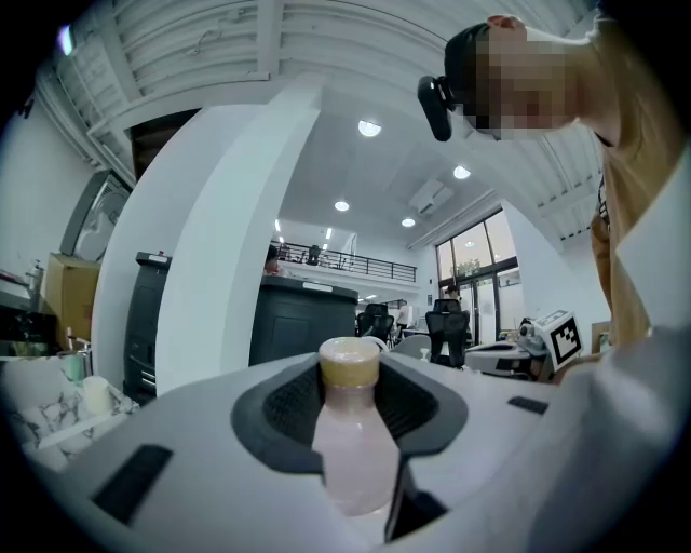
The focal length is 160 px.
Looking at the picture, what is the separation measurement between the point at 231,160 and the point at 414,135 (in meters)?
4.239

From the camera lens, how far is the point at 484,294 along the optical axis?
13.888 ft

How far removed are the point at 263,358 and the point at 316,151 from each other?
15.143 ft

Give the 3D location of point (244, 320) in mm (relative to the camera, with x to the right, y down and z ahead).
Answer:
(-309, 134, 437)

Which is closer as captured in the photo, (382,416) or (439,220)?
(382,416)

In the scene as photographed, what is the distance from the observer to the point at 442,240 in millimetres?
6098

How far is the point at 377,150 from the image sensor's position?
344.4 cm

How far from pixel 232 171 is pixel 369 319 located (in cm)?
197.6

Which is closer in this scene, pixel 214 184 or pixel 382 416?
pixel 382 416

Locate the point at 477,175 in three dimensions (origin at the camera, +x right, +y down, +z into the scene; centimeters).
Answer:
(352.2, -271.1, 327.6)

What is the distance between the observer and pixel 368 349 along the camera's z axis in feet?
0.295

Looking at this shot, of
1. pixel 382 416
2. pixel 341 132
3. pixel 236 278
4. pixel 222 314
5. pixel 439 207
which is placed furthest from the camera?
pixel 439 207

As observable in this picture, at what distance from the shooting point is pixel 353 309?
0.812 meters

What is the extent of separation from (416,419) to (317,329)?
66.9 cm

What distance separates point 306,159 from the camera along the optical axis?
3.752 metres

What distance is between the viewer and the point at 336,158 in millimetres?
3731

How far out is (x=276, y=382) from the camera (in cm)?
5.8

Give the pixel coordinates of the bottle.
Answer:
(351, 447)
